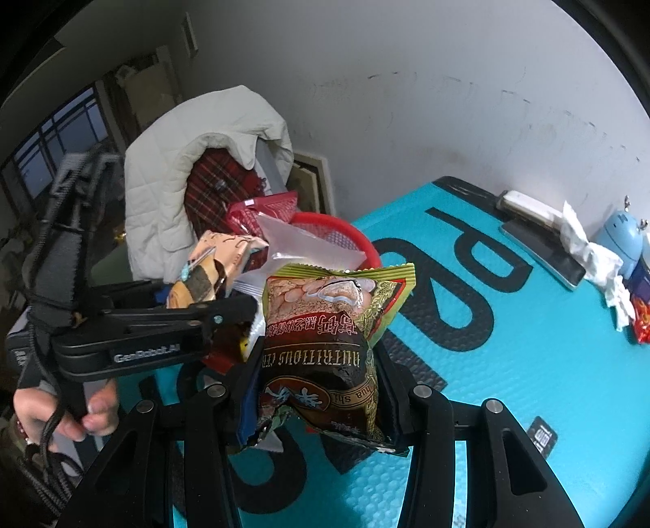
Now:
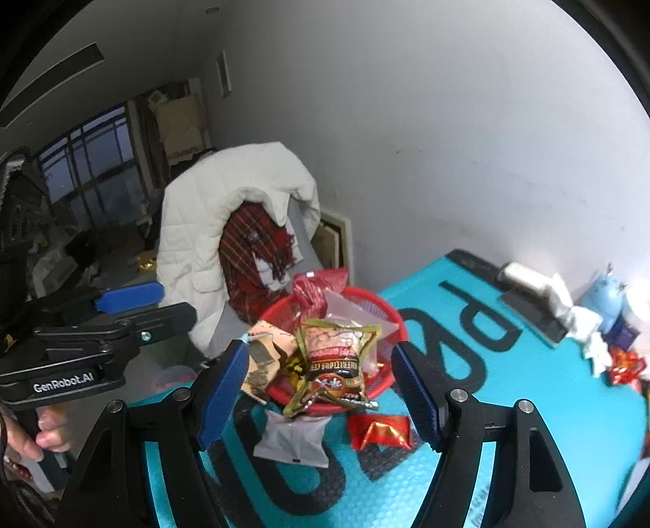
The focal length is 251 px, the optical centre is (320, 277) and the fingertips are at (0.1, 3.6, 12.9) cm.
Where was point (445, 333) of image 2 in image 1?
[436, 268]
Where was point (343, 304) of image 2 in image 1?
[288, 233]
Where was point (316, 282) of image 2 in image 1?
[258, 210]
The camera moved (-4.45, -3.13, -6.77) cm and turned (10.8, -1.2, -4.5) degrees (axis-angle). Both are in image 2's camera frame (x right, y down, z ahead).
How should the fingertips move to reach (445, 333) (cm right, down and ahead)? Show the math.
Match in image 1: (436, 268)
Lens distortion: too large to triangulate
Depth by eye: about 31.7 cm
Right of the camera: about 17.6 cm
Down from the camera: about 7.9 cm
Offset = (right, down, depth) - fingertips = (17.6, 7.9, 31.7) - (0.1, 3.6, 12.9) = (17.5, 4.3, 18.8) cm
If I closed now, would that point be between the fingertips? no
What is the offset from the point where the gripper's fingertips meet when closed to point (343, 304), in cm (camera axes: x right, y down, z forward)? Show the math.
Match in image 1: (288, 233)
Lens distortion: small
Without the rotation = (288, 233) rotated by (-10.8, 1.2, 4.5) degrees = (295, 279)
Disparity in x = 295 - 343 = -48 px
Pixels from centre = 295 - 320 = -25 px
Depth = (focal length * move right - pixels from centre * move ahead) / disparity = (251 * (-4.45) - (-25) * (-6.77)) / (-48) = (-1116.95 - 169.25) / (-48) = -1286.2 / (-48) = 26.8 cm
Right of the camera = (x - centre x) * depth / focal length = (343 - 320) * 26.8 / 251 = 2.5 cm
Down from the camera = (y - centre y) * depth / focal length = (304 - 277) * 26.8 / 251 = 2.9 cm
Offset = (right, down, depth) - fingertips = (2.5, 2.9, 26.8) - (0.1, 3.6, 12.9) = (2.4, -0.7, 13.9) cm
If I closed now, would that point be between the fingertips? no
